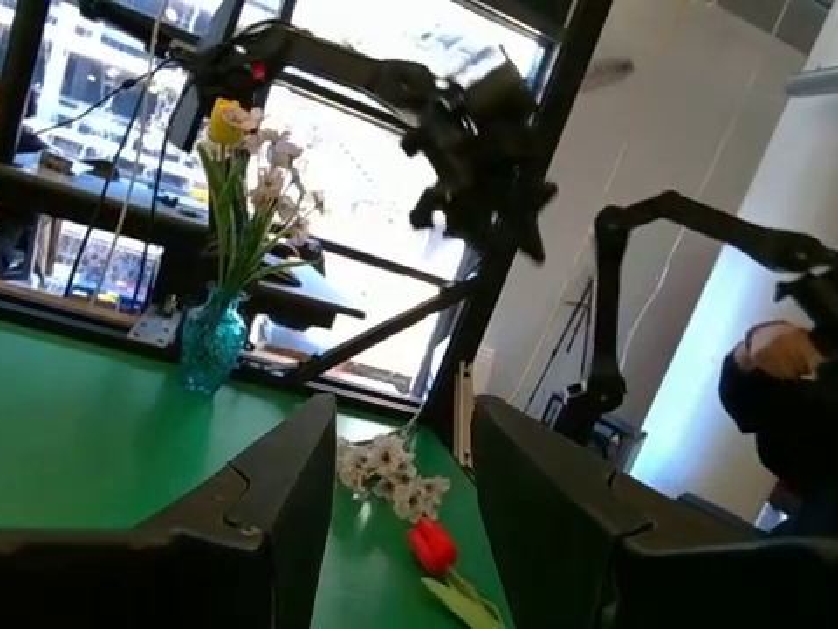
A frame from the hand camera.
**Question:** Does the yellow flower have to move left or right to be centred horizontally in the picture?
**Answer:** right

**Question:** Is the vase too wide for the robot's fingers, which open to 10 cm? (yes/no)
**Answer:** No.

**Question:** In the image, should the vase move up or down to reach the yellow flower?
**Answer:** up

